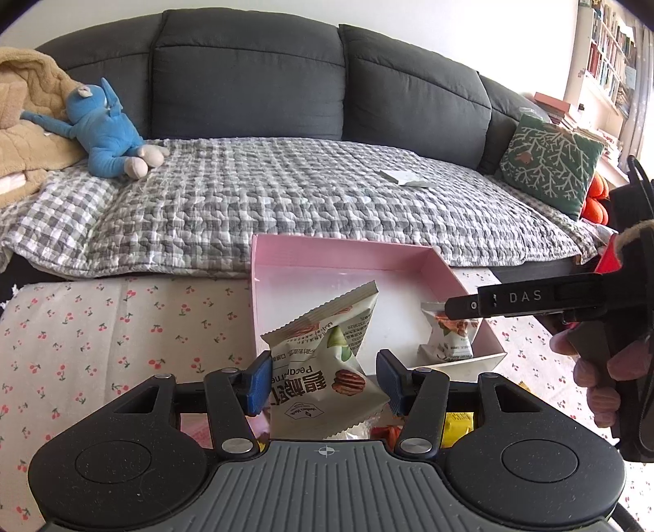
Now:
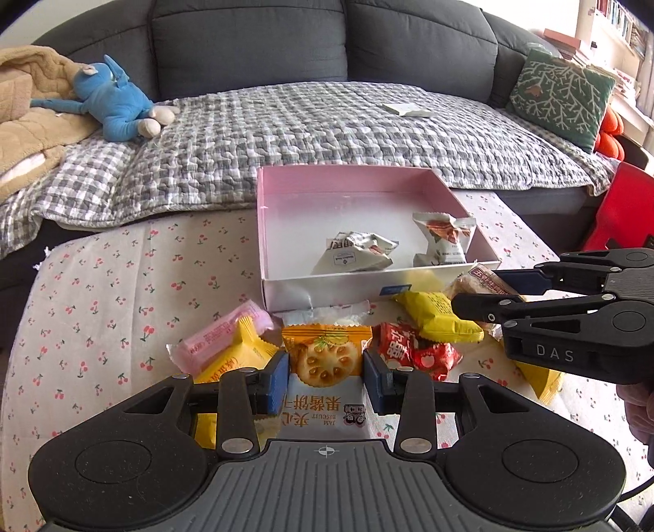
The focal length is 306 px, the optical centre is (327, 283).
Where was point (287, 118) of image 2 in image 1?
[282, 177]
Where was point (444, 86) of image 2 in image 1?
[436, 151]
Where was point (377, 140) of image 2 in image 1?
[378, 212]
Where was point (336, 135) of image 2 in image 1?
[335, 204]
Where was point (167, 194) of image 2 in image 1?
[148, 251]
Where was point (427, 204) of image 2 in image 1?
[427, 285]
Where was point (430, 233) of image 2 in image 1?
[438, 324]
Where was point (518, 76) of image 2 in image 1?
[509, 142]
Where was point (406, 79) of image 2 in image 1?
[399, 142]
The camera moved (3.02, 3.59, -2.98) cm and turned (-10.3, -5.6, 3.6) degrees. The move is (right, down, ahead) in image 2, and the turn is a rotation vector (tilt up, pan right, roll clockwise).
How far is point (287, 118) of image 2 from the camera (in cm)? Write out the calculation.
Match in image 1: (282, 177)
Lens distortion: too large to triangulate
Depth ≈ 50.2 cm
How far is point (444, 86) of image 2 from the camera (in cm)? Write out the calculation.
Match in image 1: (436, 151)
Lens distortion: too large to triangulate
Depth ≈ 81.4 cm
